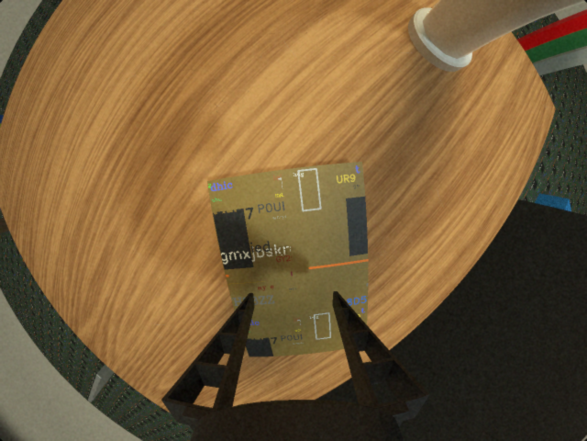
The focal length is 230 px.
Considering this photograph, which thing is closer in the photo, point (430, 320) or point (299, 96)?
point (299, 96)

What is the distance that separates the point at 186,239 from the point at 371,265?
208 mm

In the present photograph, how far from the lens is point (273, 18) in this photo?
18.2 cm

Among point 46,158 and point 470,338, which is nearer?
point 46,158

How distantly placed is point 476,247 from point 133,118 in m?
0.467

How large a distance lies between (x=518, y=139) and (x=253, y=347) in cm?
47.0

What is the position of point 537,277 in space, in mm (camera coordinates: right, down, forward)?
(603, 139, 312)

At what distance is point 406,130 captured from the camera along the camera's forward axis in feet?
0.685

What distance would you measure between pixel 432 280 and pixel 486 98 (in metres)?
0.258

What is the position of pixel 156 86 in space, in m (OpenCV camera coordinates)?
(-0.158, -0.154, 0.197)

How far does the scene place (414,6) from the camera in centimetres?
17.1

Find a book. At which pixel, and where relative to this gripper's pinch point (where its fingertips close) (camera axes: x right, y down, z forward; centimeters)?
[293, 253], offset (0.1, -2.9, 4.6)

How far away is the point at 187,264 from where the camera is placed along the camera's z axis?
0.240 metres

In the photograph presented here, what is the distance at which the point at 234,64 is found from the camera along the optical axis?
195 millimetres

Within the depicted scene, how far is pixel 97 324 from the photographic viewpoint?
268mm

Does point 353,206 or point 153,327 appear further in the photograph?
point 153,327

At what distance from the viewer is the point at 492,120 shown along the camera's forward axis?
0.201m

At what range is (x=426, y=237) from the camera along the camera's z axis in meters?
0.233
